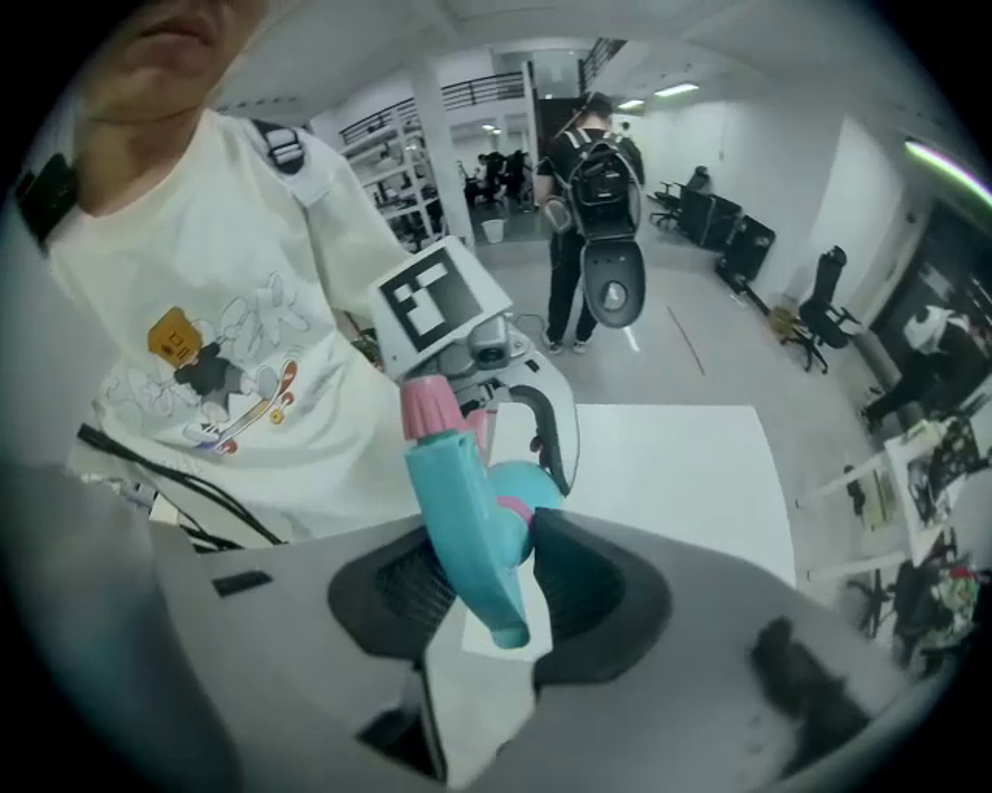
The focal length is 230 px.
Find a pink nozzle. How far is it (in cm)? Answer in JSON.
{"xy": [430, 411], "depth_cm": 6.1}
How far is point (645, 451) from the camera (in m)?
0.53
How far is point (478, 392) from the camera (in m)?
0.18
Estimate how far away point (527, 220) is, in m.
3.30
